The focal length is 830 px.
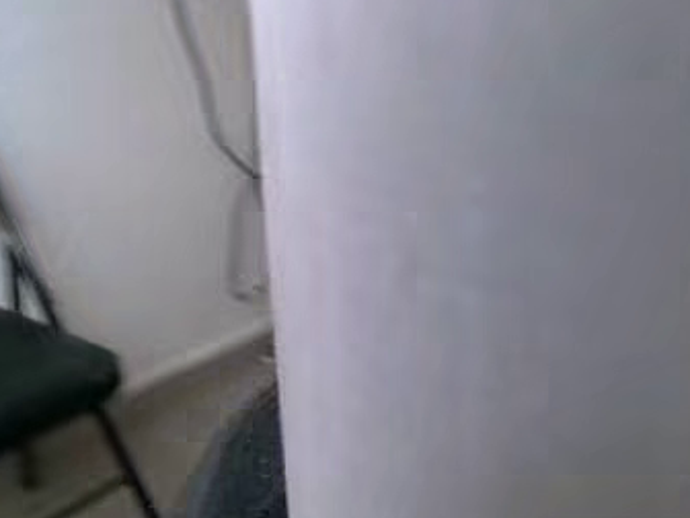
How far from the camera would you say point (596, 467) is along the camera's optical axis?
0.050 meters

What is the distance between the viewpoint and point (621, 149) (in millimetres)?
47

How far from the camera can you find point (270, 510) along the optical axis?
0.064 metres

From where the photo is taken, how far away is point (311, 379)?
55 millimetres

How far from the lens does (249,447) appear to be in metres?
0.070

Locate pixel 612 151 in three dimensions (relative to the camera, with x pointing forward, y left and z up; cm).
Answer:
(4.7, -1.6, 0.6)

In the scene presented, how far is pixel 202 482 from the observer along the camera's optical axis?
0.069 m

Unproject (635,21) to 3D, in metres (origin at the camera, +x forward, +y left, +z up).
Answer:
(0.045, -0.016, 0.013)

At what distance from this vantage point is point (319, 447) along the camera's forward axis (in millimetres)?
55

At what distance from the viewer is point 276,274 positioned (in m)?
0.059

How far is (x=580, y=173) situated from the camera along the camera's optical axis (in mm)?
48

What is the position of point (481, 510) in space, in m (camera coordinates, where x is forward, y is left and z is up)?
(0.051, -0.009, -0.016)
